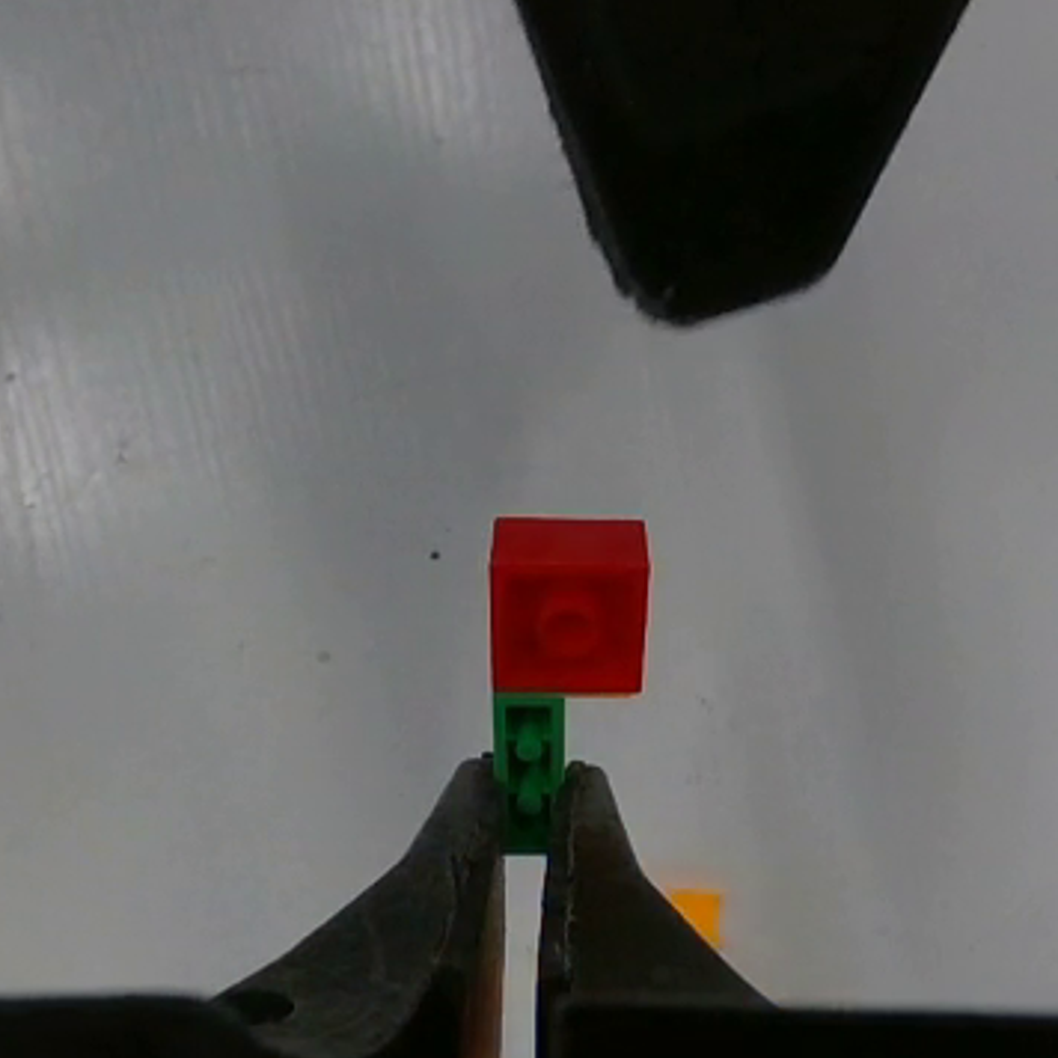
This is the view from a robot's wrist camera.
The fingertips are 18.4 cm off the table.
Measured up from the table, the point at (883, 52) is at 26.7 cm.
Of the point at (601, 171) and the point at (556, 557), the point at (601, 171) is higher.
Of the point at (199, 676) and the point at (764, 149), the point at (764, 149) is higher.
